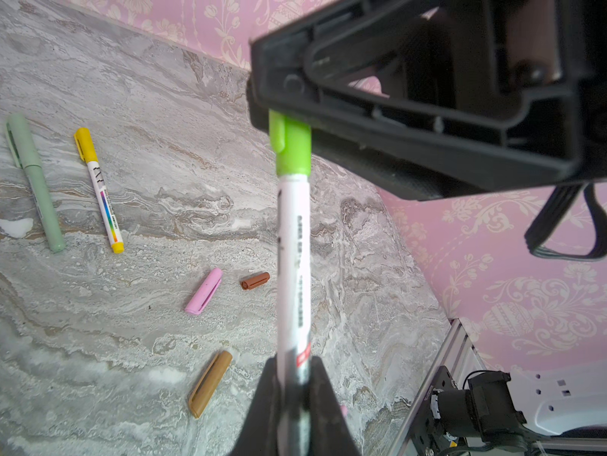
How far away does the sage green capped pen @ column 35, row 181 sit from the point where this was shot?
About 22.7 cm.

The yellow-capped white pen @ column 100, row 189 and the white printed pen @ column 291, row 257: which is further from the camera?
The yellow-capped white pen is more distant.

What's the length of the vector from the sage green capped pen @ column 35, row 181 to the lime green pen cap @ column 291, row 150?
roughly 28.5 cm

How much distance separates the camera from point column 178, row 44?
That's 47.6 cm.

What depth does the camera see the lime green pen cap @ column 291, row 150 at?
Roughly 7.7 cm.

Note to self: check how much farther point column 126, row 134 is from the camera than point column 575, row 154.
Just about 25.6 cm.

